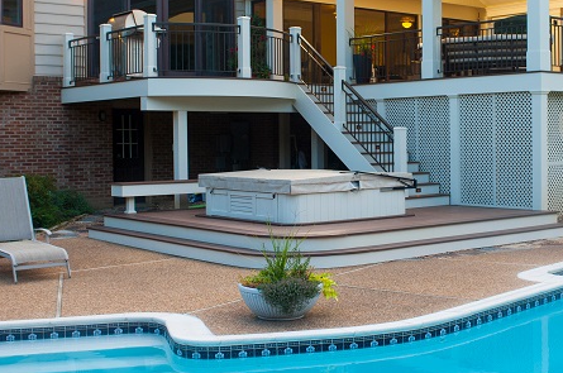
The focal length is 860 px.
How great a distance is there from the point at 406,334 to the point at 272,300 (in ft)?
4.09

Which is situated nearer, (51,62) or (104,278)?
(104,278)

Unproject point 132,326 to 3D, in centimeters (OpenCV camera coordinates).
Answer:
(-135, 127, 810)

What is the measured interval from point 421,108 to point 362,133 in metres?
1.28

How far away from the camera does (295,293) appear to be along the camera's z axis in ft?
26.0

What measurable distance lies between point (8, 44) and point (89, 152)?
2726 mm

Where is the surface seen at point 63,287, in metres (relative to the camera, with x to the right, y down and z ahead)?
(-2.42, 1.12, 9.98)

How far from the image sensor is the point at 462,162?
15.1m

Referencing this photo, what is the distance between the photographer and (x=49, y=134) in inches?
673

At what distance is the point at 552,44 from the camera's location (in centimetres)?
1483

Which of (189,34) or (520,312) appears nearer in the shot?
(520,312)

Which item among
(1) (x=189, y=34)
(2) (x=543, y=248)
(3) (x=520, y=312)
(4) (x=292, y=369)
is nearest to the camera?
(4) (x=292, y=369)

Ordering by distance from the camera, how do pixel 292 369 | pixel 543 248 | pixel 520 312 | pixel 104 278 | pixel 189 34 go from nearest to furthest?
pixel 292 369
pixel 520 312
pixel 104 278
pixel 543 248
pixel 189 34

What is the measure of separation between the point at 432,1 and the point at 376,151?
2988mm

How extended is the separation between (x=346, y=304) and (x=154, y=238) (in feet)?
16.2

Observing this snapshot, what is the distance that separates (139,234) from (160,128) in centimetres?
564

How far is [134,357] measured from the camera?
25.3 feet

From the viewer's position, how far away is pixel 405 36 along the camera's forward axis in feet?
56.9

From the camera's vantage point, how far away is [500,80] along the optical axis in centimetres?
1424

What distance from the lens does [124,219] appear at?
557 inches

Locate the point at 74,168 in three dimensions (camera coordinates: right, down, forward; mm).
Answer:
(-4073, -362, 17473)

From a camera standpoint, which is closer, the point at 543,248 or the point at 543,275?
the point at 543,275

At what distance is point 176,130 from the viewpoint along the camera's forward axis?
1524 cm
